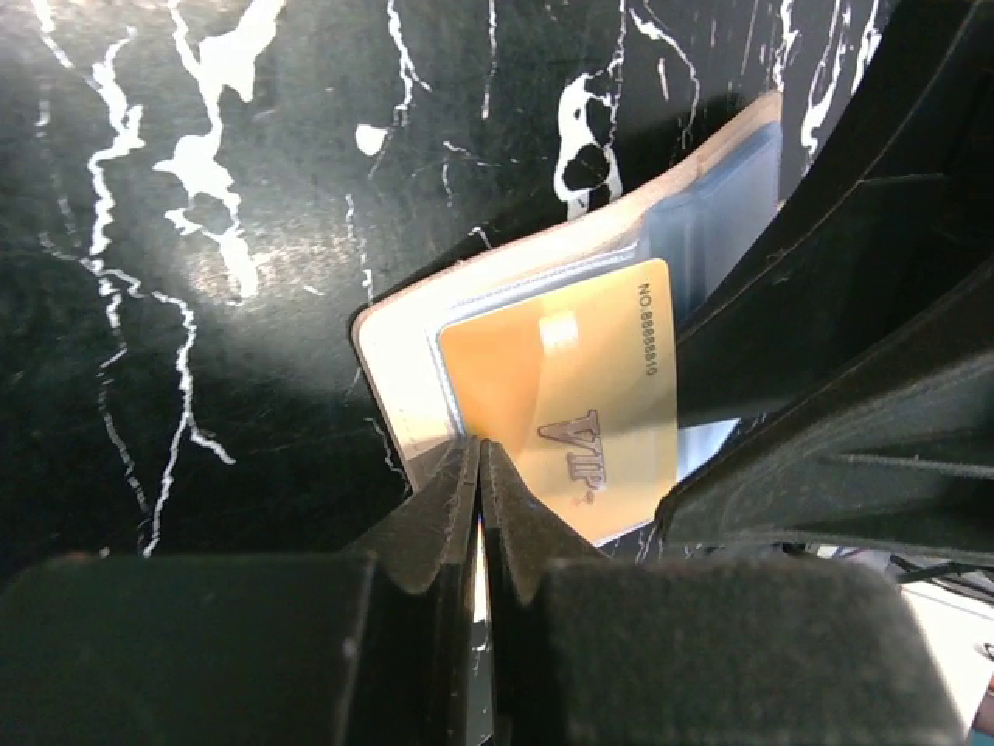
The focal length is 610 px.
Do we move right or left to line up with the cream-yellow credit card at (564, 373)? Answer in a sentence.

The side of the gripper that the cream-yellow credit card at (564, 373) is on is the right.

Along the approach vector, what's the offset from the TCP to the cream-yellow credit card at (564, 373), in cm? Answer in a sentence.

In the pointing direction, the distance still to close between the jaws and the cream-yellow credit card at (564, 373) is 1.1 centimetres.

